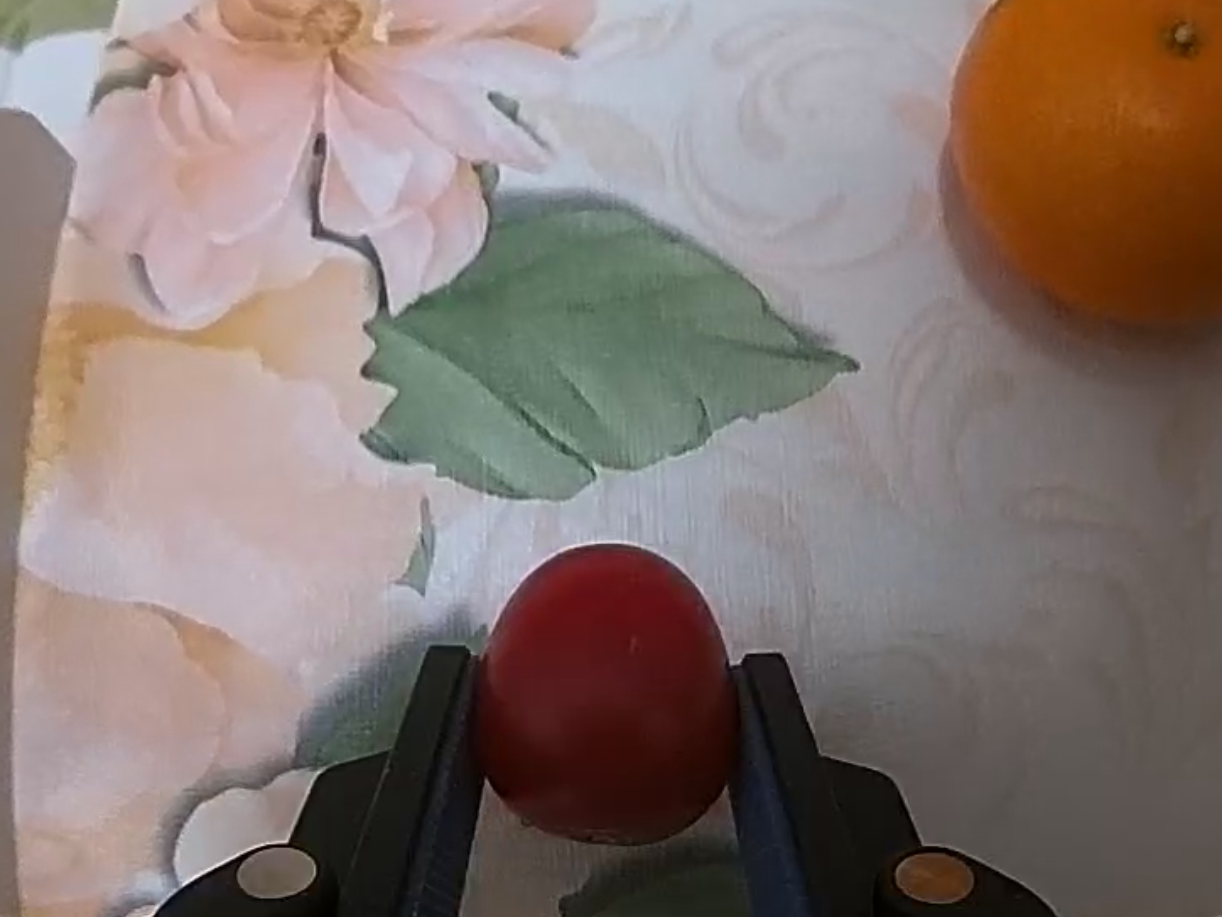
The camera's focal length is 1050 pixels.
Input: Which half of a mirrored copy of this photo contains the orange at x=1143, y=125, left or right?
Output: Left.
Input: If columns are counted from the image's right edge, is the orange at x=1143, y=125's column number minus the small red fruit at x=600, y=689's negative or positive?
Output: Negative.
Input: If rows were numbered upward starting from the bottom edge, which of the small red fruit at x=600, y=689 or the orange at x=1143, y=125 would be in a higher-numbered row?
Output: The orange.
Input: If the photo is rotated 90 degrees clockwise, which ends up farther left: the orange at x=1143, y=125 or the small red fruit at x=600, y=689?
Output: The small red fruit.
